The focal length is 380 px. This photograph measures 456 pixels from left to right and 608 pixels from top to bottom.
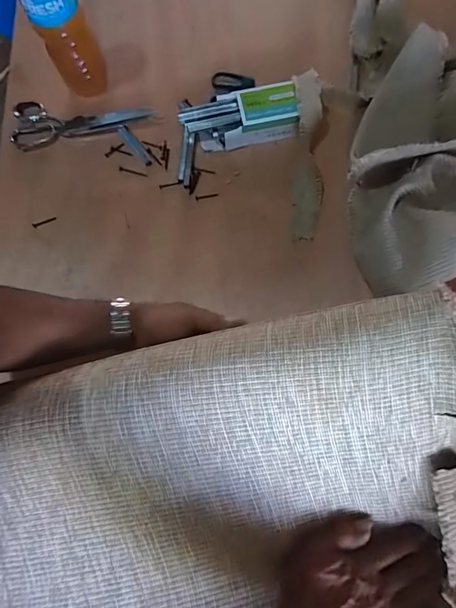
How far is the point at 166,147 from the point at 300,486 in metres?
0.507

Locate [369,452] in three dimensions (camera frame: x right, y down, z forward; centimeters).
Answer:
(13.6, 14.1, 38.2)

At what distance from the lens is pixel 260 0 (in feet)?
2.529

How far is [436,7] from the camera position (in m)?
0.680

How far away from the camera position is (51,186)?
1.913 ft

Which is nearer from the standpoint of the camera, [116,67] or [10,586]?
[10,586]

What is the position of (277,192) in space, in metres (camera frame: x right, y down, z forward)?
(0.076, -0.175, 0.584)

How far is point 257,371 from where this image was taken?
13.90 inches

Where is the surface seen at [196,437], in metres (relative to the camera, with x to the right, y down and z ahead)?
(-0.029, 0.122, 0.364)

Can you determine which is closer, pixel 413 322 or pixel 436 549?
pixel 413 322

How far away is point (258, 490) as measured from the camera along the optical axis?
0.383 m

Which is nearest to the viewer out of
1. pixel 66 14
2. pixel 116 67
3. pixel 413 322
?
pixel 413 322

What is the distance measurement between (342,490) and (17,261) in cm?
54.1

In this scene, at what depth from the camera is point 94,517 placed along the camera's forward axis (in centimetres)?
37.3

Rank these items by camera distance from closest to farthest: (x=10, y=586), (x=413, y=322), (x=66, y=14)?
1. (x=413, y=322)
2. (x=10, y=586)
3. (x=66, y=14)

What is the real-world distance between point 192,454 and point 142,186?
408 mm

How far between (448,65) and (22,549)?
0.815 m

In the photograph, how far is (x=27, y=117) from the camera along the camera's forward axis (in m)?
0.609

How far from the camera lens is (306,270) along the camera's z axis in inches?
23.61

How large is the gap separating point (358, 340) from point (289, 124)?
0.374 metres

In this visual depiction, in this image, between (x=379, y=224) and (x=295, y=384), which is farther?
(x=379, y=224)

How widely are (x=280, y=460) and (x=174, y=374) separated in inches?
5.17

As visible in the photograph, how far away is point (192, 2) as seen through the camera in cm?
76.4
